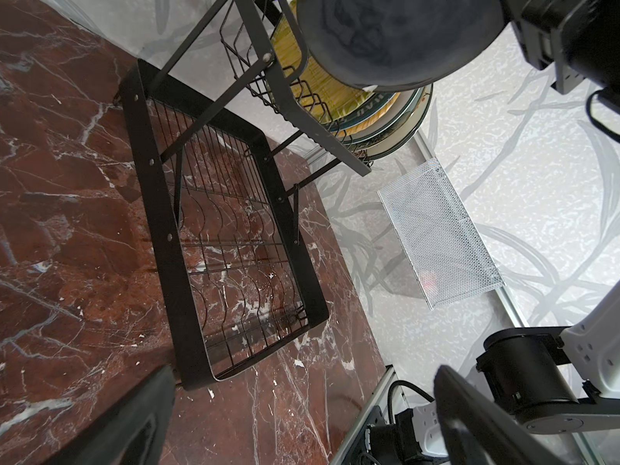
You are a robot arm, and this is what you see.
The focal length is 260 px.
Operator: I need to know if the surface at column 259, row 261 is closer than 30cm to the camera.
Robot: No.
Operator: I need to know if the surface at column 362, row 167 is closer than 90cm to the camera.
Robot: Yes.
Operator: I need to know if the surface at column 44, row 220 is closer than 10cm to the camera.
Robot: No.
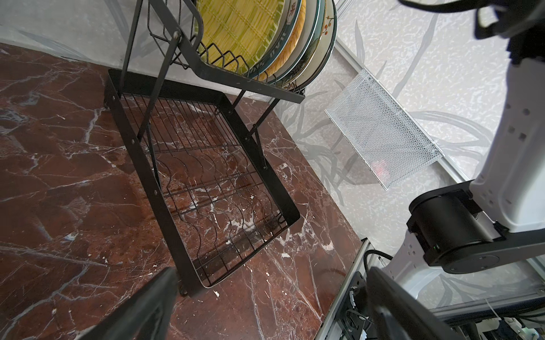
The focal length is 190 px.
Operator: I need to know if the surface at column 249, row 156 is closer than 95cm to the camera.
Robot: Yes.
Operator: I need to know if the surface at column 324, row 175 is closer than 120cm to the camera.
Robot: Yes.
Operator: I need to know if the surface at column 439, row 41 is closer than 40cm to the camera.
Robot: No.
